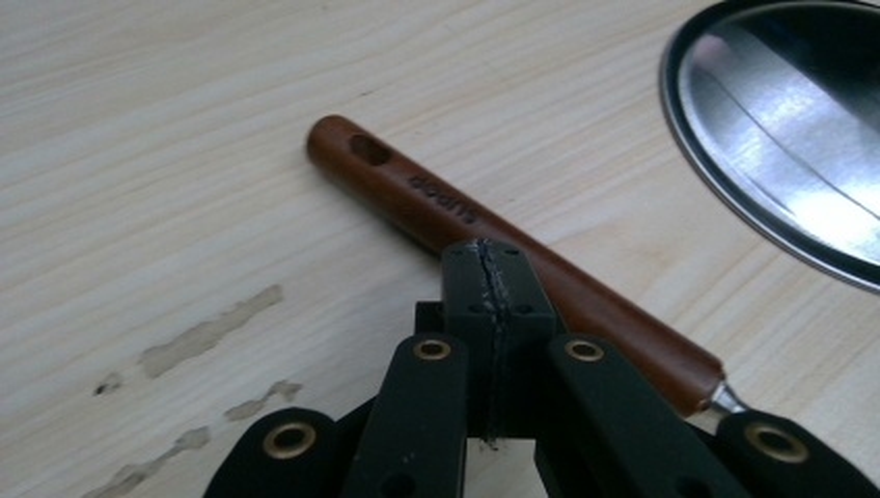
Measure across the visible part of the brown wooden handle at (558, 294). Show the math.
True size ≈ 12.6 cm
Edge pixels: (312, 132), (711, 394)
Size in the image = √((711 - 312)² + (394 - 132)²) = 477 px
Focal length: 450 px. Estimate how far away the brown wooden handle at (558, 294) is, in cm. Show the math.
Distance = focal length · true size / size in the image = 450 · 12.6 / 477 = 11.9 cm
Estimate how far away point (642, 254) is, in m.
0.137
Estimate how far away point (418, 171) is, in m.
0.129
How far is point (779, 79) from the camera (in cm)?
16.8
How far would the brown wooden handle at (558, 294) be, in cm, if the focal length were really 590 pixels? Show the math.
Distance = focal length · true size / size in the image = 590 · 12.6 / 477 = 15.6 cm
